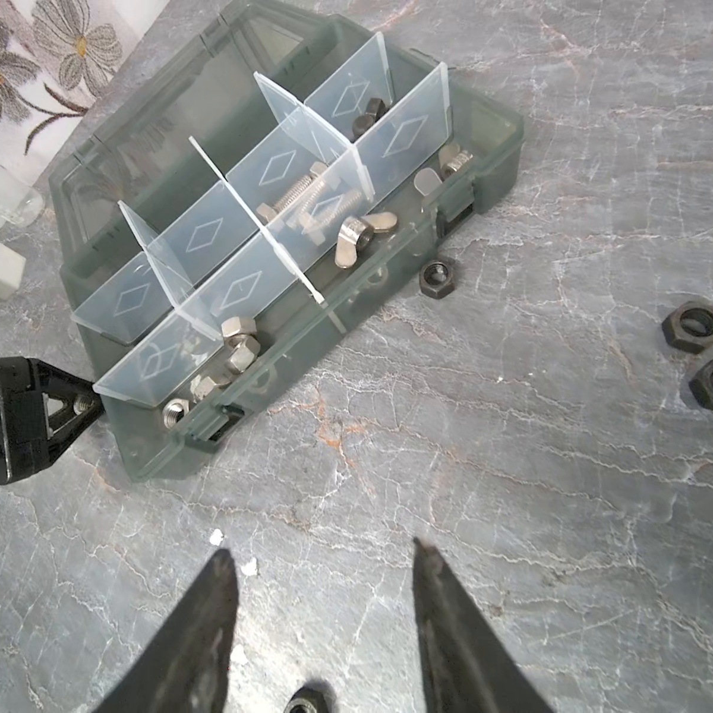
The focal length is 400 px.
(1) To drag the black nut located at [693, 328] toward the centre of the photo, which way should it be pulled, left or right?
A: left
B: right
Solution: A
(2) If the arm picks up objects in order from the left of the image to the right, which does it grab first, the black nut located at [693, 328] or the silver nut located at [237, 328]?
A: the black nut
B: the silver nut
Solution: B
